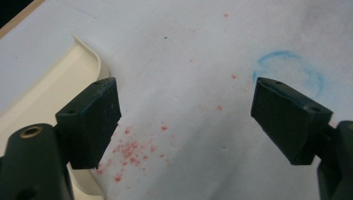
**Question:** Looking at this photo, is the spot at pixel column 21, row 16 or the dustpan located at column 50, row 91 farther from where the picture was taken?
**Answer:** the spot at pixel column 21, row 16

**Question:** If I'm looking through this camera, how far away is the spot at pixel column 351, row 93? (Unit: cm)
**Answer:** around 11.6 cm

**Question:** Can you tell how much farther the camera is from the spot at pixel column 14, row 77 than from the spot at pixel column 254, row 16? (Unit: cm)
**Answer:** around 6.7 cm

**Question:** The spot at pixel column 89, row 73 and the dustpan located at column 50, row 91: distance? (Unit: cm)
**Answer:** around 5.0 cm

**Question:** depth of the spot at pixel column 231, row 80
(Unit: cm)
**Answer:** around 14.4 cm

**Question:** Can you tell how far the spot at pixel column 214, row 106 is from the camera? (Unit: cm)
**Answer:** around 13.8 cm

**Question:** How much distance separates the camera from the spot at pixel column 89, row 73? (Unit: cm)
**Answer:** around 19.3 cm

